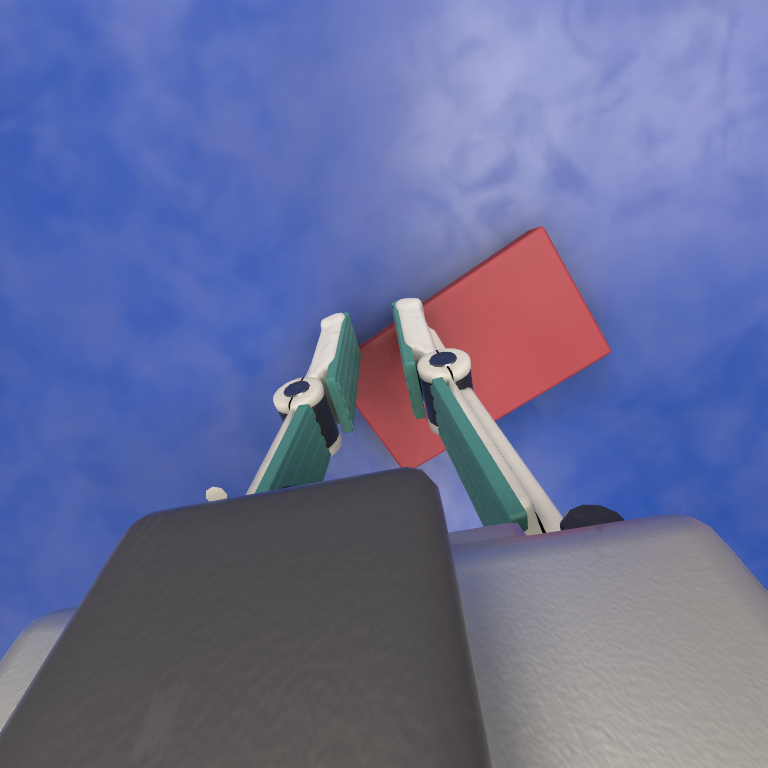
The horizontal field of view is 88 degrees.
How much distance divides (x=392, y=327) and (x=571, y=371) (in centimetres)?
9.0

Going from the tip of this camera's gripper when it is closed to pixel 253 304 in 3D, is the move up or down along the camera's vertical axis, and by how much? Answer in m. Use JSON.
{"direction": "up", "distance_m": 0.026}

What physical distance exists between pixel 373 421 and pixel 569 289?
0.370 feet

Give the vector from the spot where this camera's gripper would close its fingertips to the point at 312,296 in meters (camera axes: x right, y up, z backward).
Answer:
(-0.034, 0.030, -0.034)

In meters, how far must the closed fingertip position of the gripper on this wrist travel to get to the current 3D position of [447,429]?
0.070

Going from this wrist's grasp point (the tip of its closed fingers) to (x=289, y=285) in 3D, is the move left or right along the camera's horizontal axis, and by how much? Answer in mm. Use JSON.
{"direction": "left", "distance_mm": 46}

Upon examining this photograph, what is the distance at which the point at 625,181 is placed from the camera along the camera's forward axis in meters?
0.187

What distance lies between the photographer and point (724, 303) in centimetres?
20.0

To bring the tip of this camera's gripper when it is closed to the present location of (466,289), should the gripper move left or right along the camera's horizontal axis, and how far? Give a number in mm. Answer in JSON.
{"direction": "right", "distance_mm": 42}

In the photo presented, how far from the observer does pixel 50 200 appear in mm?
198

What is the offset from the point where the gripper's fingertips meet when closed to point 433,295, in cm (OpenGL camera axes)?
(2.8, 2.9, -2.7)

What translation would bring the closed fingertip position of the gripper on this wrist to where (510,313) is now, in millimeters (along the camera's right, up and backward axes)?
(63, 17, -15)

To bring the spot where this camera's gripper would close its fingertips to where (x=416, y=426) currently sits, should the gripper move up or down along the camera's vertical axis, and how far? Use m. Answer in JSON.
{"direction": "down", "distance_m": 0.038}

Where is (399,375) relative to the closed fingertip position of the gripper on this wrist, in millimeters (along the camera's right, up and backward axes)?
(11, -12, -25)

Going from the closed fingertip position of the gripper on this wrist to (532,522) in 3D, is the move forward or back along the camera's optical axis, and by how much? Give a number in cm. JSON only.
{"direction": "back", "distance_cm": 9.5}

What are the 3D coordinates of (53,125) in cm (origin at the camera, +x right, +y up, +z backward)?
(-15.8, 12.3, -18.9)

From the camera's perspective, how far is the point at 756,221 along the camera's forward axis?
0.621 ft

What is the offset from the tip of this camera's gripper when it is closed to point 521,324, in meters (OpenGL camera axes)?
(0.069, 0.012, -0.017)

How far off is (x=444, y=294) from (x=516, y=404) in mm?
66

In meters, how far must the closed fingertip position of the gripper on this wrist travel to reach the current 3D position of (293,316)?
0.061
